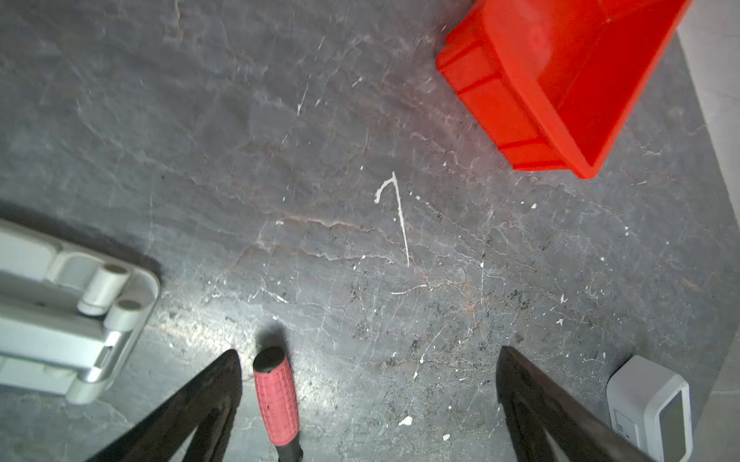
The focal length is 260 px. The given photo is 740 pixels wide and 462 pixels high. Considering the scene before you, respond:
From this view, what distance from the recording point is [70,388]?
0.12 meters

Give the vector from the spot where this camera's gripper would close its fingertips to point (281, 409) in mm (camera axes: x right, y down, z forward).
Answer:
(-53, 57, 64)

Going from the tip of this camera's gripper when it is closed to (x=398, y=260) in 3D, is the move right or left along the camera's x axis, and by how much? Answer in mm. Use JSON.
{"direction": "right", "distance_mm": 23}

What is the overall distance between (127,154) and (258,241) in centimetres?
7.7

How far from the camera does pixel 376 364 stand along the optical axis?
20.4 cm

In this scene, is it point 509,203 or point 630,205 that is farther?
point 630,205

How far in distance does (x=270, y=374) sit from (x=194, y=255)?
0.08 m

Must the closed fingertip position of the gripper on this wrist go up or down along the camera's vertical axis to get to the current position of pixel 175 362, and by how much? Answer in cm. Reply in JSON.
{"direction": "down", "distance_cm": 2.8}

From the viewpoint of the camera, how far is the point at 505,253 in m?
0.24

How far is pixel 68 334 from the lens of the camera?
0.12m

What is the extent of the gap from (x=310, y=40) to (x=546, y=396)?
0.19m

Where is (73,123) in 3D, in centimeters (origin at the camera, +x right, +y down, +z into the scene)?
(-14.4, -4.4, 12.6)

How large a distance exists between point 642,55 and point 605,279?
228mm

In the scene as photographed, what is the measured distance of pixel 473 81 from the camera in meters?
0.18

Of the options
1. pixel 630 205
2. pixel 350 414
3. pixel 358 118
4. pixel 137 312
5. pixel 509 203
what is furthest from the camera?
pixel 630 205

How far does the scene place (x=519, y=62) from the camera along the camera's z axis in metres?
0.15

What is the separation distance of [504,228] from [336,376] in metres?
0.19

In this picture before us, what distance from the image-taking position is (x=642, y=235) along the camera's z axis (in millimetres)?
331

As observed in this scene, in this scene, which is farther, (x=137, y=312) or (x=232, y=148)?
(x=232, y=148)

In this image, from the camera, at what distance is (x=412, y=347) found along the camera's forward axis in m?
0.21

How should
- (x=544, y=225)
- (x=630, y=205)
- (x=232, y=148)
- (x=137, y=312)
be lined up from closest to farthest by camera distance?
(x=137, y=312) → (x=232, y=148) → (x=544, y=225) → (x=630, y=205)

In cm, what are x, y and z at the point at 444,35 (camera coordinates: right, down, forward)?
(5.7, -13.0, 19.5)

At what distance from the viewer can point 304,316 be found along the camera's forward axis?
17.9 centimetres

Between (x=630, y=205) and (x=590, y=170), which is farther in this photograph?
(x=630, y=205)

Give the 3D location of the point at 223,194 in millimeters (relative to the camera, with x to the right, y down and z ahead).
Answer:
(-86, -14, 153)

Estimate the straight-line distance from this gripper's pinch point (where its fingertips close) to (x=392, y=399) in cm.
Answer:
14.9

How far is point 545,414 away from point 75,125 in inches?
8.62
